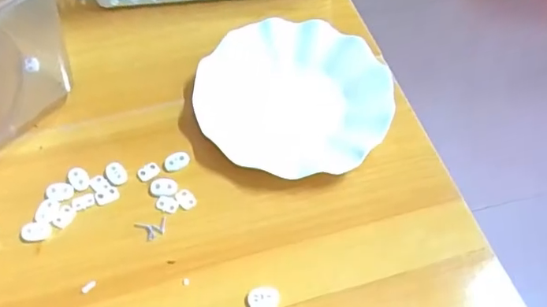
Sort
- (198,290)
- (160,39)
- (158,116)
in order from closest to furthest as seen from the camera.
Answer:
(198,290) → (158,116) → (160,39)

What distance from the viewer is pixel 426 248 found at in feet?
1.415

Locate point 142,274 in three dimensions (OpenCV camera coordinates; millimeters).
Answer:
(-105, 97, 410)

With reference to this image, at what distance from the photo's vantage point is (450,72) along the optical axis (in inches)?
69.39

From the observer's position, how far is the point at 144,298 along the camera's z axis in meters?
0.399

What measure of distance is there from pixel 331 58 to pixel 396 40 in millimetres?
1323

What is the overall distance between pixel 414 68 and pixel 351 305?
59.52 inches

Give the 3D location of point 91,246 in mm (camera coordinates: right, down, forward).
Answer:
(-150, 77, 421)

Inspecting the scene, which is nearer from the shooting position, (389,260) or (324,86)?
(389,260)

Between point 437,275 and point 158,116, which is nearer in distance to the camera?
point 437,275

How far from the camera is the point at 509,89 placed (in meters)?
1.661

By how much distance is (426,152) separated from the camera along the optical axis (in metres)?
0.478

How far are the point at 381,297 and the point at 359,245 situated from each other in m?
0.045

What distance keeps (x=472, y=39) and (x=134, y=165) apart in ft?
4.970

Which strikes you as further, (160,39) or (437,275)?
(160,39)

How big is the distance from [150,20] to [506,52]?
1424 millimetres

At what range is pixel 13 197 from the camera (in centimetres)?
44.2

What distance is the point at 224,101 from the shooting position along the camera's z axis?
488mm

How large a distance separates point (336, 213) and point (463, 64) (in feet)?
4.825

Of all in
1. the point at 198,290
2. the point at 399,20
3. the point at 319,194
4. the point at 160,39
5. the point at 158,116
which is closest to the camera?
the point at 198,290

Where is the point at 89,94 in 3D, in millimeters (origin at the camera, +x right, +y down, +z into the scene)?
(-185, -59, 516)

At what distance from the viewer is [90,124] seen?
0.495 m

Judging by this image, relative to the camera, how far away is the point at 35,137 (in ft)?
1.574
